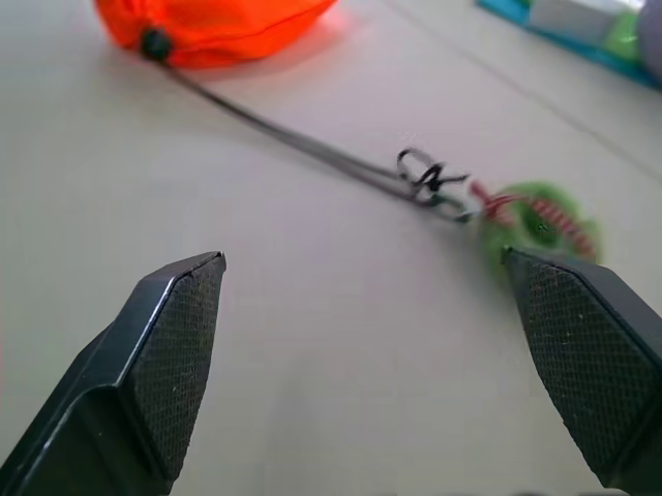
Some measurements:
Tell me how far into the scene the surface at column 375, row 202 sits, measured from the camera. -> approximately 0.206 m
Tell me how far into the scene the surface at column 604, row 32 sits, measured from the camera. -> approximately 0.395 m
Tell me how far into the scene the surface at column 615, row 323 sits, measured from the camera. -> approximately 0.064 m
